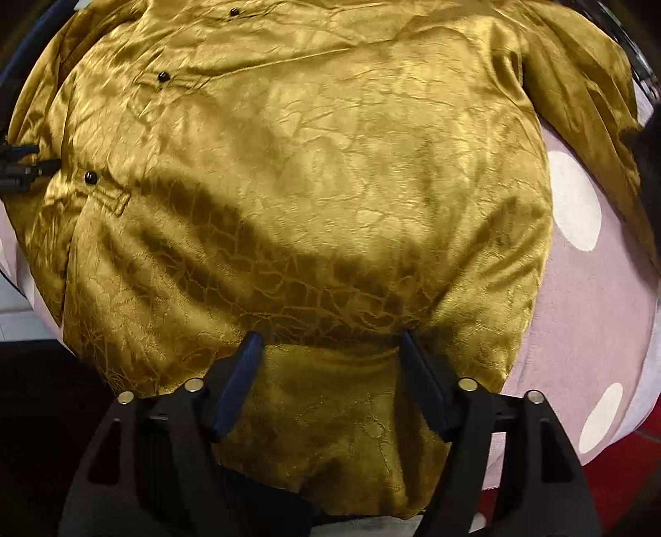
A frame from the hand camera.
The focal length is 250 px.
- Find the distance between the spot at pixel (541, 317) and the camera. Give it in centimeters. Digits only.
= 10.8
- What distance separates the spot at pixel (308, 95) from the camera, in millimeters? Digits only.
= 116
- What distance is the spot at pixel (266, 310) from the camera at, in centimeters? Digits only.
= 10.9
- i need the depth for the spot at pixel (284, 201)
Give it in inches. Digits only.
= 4.3
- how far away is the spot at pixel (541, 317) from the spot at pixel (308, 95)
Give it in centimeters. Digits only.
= 18.4
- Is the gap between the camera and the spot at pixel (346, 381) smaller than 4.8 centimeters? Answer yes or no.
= no
